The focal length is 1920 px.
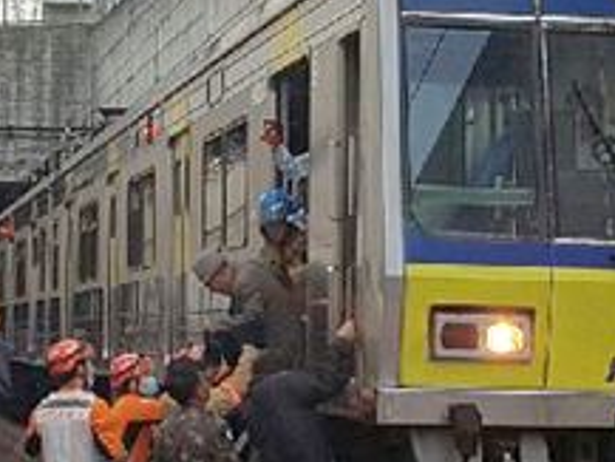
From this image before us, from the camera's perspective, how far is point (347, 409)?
789 centimetres

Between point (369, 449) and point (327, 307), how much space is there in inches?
29.3

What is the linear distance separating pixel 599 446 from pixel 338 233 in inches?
55.7

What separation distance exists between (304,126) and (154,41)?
20.6m

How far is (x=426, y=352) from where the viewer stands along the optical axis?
750 cm

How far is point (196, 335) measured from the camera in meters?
11.1

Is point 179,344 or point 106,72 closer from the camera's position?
point 179,344

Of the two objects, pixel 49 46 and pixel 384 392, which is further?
pixel 49 46

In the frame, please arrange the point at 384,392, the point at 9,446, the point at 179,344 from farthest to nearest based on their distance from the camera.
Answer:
1. the point at 9,446
2. the point at 179,344
3. the point at 384,392

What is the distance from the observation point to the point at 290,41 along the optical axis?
9.25 metres

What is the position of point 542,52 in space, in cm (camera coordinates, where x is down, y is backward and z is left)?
(-72, -782, -94)

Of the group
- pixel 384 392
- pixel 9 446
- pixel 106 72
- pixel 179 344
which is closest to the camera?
pixel 384 392

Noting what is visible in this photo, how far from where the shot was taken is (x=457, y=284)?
24.6 feet

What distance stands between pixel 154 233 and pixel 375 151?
5.48 meters

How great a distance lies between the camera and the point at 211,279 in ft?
29.4

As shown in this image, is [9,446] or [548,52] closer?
[548,52]

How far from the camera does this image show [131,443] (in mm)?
8668

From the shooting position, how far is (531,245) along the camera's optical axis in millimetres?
7566

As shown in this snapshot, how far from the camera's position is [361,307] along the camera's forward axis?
25.5ft

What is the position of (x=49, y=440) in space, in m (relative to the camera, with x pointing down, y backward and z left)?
(0.92, -8.39, 1.14)

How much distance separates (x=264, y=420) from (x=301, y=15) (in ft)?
7.26

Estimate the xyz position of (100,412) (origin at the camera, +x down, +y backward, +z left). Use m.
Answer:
(0.81, -8.55, 0.93)

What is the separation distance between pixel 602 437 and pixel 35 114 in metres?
27.0
